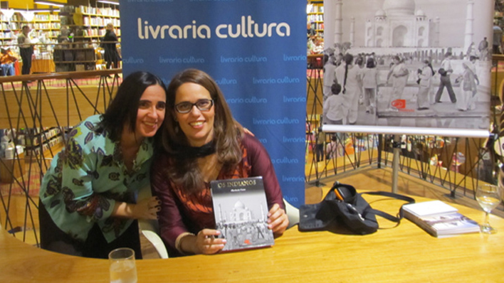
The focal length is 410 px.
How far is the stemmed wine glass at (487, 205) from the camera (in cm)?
164.3
